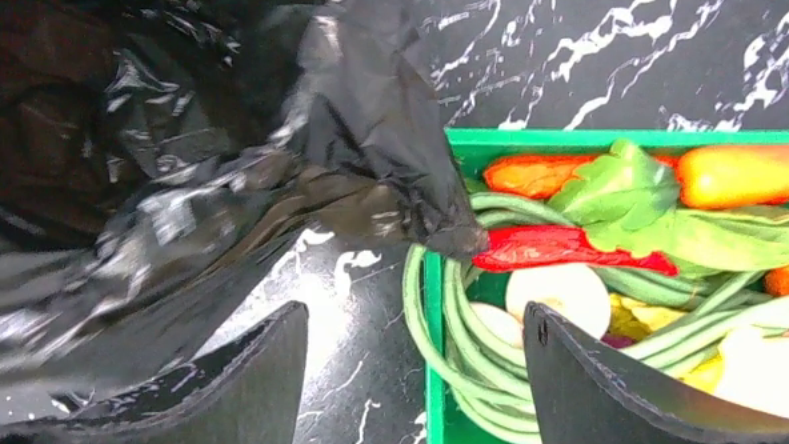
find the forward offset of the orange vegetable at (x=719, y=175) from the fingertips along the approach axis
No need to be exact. 20 centimeters.
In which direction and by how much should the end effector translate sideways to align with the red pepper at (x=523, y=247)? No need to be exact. 7 centimeters to the right.
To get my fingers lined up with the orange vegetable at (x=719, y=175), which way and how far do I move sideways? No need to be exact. 21 centimeters to the right.
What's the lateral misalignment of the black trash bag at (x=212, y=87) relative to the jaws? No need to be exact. 12 centimeters to the left.
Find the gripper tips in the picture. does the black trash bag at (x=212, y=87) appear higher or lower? Higher.
